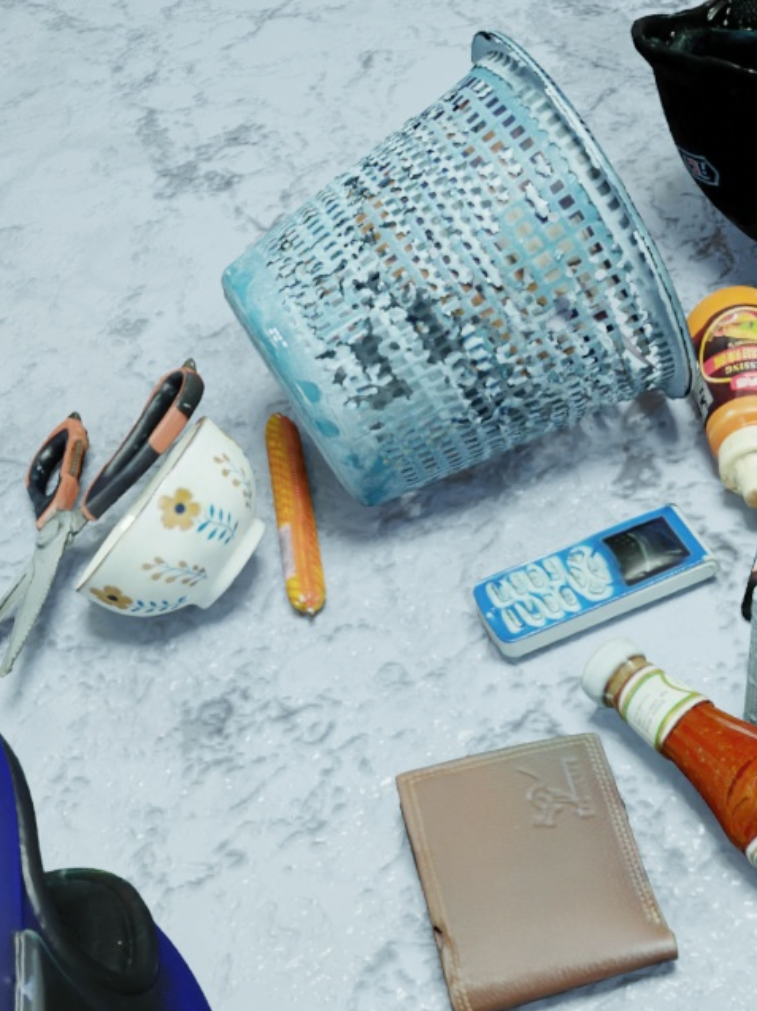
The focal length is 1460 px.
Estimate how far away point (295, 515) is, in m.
0.808
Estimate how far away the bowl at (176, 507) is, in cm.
76.9
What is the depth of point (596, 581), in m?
0.751
